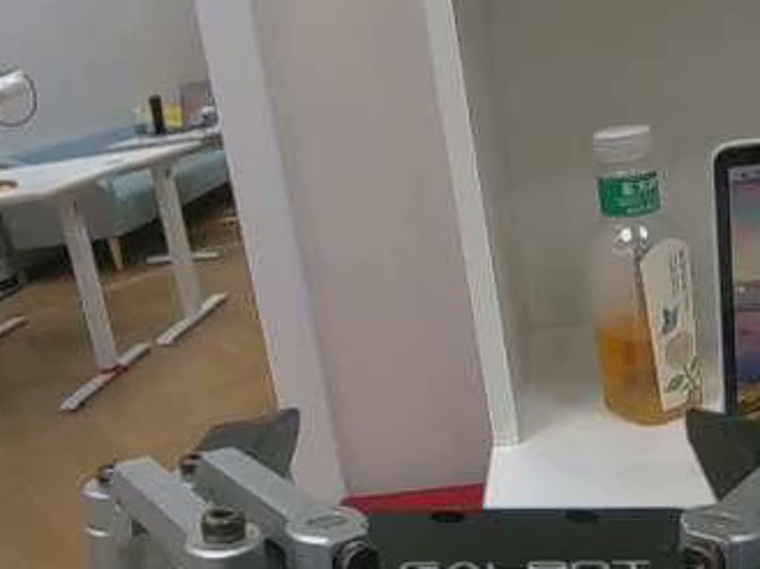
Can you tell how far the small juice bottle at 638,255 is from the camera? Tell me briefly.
The small juice bottle at 638,255 is at a depth of 0.589 meters.
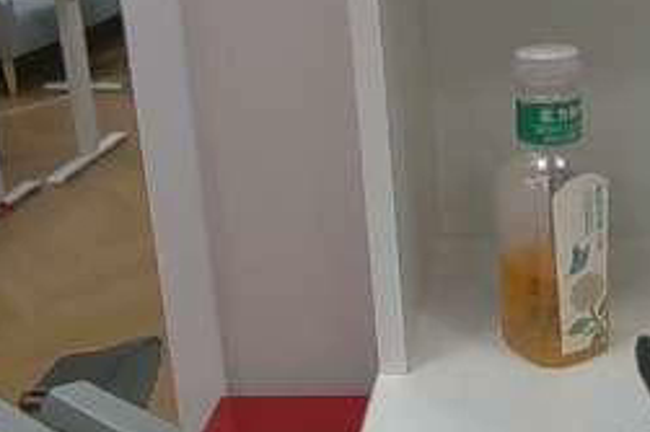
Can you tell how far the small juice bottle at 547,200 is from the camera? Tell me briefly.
The small juice bottle at 547,200 is at a depth of 0.610 meters.
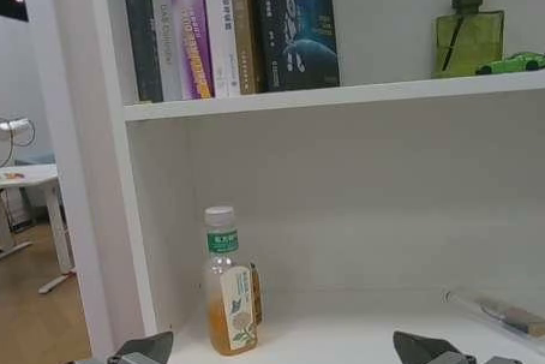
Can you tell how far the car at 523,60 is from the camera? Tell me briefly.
The car at 523,60 is at a depth of 0.521 meters.
